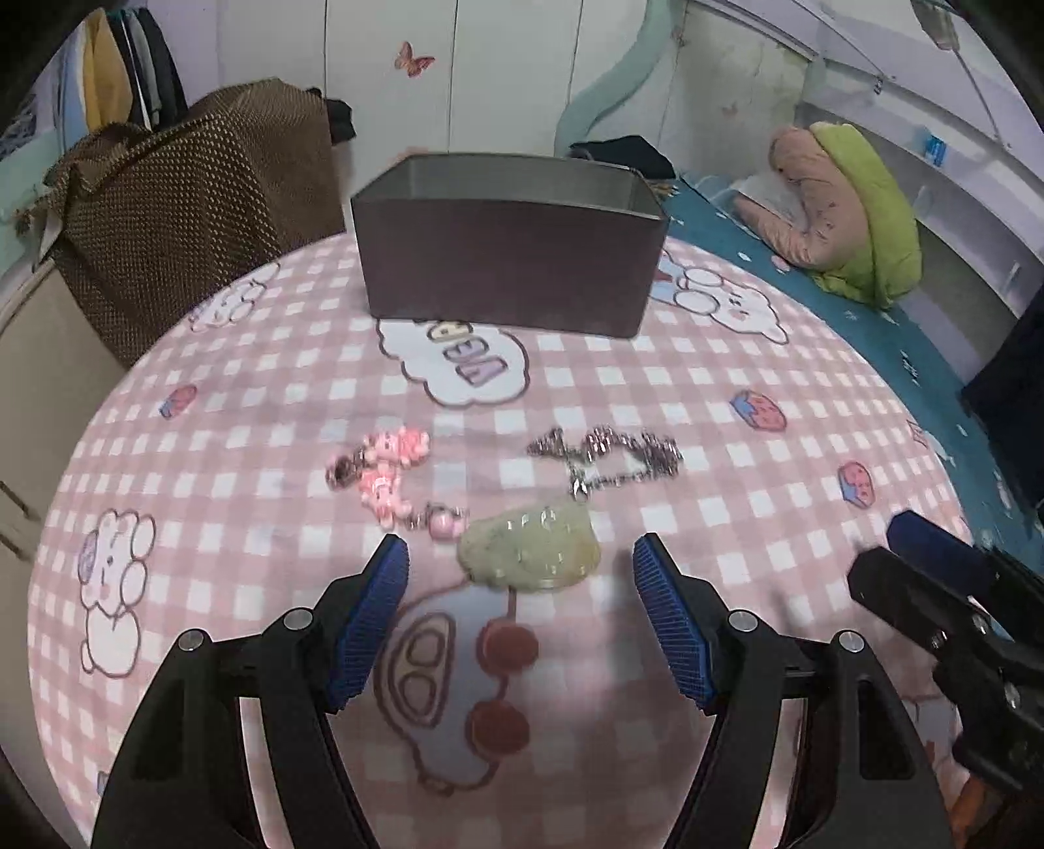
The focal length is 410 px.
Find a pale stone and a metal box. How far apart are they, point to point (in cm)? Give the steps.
Pale stone: at (545, 546), depth ≈ 12.5 cm
Metal box: at (506, 240), depth ≈ 16.3 cm
Difference in the image plane ≈ 12.2 cm
Depth difference = 16.3 − 12.5 = 3.8 cm
Straight-line distance = √(difference in the image plane² + depth difference²) = √(12.2² + 3.8²) = 12.8 cm
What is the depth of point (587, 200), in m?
0.223
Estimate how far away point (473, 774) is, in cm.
8.4
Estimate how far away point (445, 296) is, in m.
0.189
